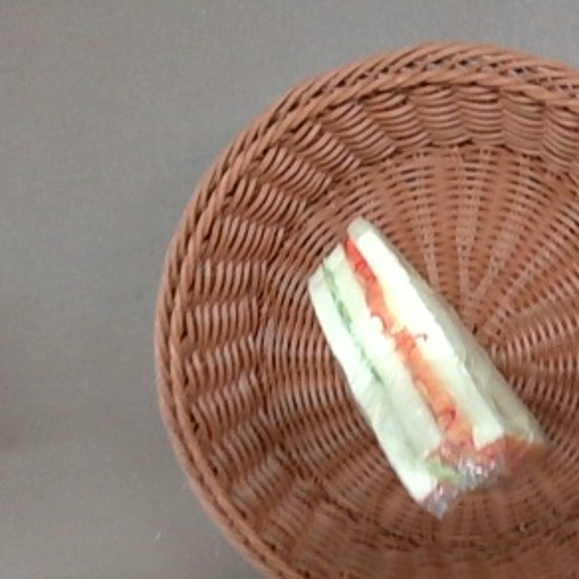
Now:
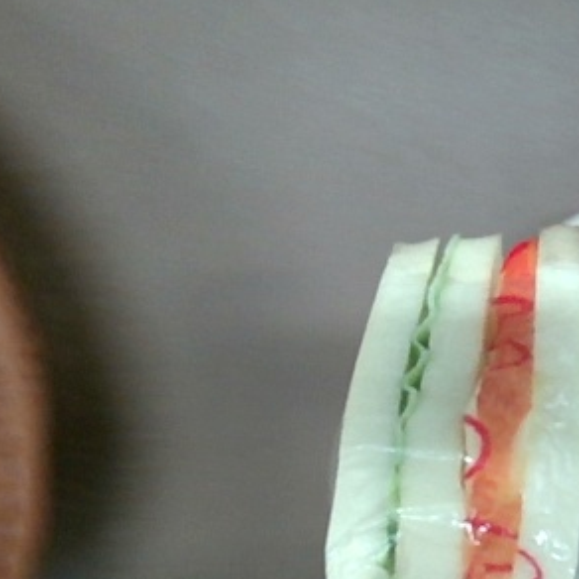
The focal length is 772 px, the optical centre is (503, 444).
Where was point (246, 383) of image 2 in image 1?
out of view
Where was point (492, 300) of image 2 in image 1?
out of view
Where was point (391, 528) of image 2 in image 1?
out of view
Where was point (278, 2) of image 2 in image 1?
out of view
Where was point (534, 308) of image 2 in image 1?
out of view
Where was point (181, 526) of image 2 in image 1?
out of view
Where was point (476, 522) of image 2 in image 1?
out of view
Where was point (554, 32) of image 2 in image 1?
out of view
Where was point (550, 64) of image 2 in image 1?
out of view
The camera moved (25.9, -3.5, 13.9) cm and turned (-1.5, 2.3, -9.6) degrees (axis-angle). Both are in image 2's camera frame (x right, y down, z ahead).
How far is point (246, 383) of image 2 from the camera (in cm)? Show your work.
Match in image 1: out of view, so can't triangulate
Estimated depth ≈ 28.4 cm
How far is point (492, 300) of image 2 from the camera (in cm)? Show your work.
Match in image 1: out of view, so can't triangulate
Estimated depth ≈ 16.8 cm
